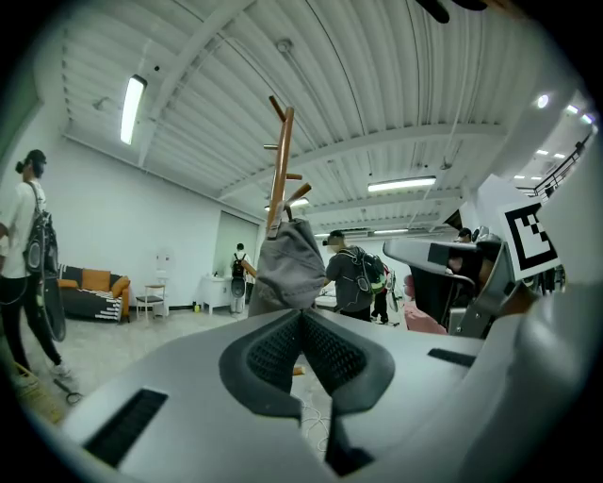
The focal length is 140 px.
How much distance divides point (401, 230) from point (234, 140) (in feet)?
20.826

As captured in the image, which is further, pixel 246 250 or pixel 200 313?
pixel 246 250

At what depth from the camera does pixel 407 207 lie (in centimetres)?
399.8

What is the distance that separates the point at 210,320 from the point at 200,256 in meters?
1.756

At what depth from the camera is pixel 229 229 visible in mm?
4468

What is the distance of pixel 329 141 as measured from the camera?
2.136 meters

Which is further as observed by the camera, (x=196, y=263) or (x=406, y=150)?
(x=196, y=263)

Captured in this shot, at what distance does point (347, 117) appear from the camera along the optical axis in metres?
1.652

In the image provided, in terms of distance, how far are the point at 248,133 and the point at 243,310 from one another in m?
4.427

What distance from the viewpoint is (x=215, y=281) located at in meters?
3.376

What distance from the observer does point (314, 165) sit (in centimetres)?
275.0

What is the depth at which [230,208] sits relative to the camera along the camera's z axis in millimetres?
4485

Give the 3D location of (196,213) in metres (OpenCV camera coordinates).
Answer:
(-2.956, -0.743, 3.422)

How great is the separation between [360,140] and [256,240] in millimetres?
4875

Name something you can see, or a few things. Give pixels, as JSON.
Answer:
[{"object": "bag", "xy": [290, 268]}]

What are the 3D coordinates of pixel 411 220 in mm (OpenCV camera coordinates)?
(4000, -734, 4479)

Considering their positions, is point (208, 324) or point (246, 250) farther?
point (246, 250)

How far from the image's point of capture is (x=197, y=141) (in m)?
2.005
